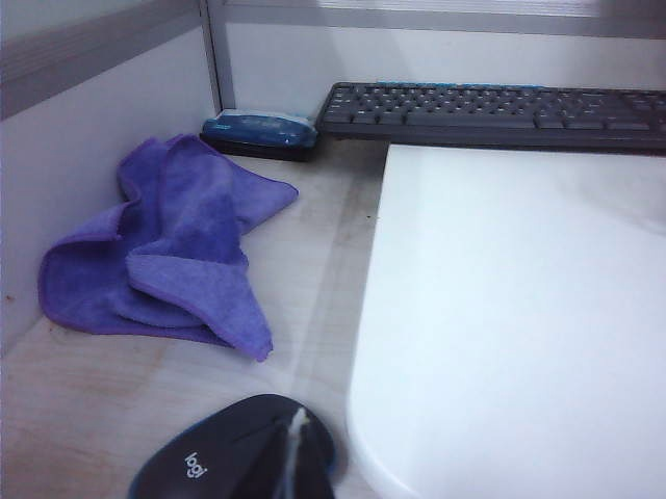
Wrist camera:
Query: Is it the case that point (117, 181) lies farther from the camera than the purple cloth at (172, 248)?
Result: yes
